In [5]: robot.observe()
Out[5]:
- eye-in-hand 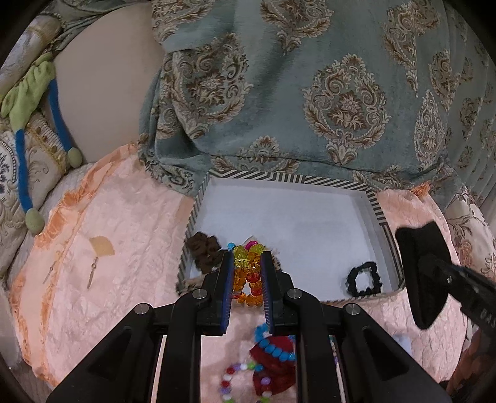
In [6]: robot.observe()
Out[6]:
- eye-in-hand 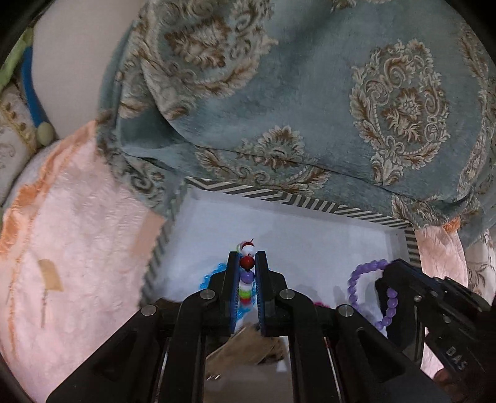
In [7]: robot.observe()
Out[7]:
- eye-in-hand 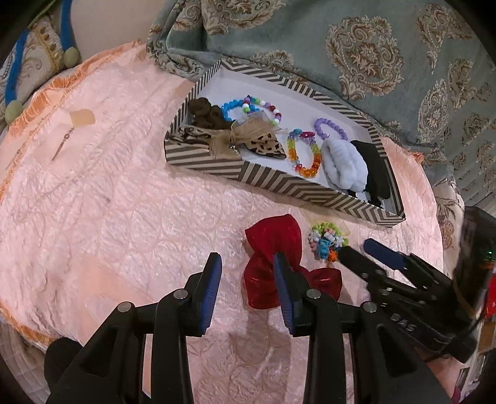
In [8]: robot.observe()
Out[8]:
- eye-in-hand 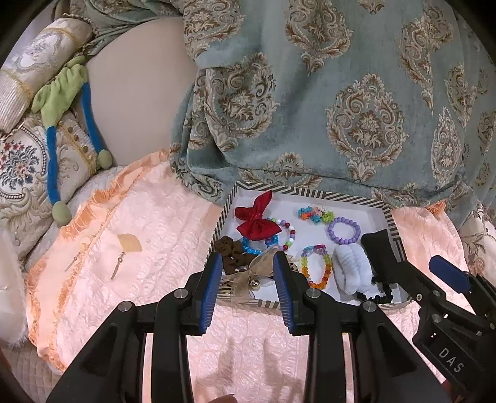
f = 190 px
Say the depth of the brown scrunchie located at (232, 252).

about 0.273 m

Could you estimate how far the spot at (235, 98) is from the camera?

about 0.387 m

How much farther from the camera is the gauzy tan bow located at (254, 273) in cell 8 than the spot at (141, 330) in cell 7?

0.184 m

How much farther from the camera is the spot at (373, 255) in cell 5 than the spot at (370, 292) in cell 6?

0.083 m

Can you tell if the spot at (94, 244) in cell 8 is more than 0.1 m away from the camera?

yes

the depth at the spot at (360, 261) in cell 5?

about 0.265 m

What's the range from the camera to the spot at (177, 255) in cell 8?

about 0.284 m

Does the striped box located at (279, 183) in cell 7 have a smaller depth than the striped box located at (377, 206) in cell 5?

yes

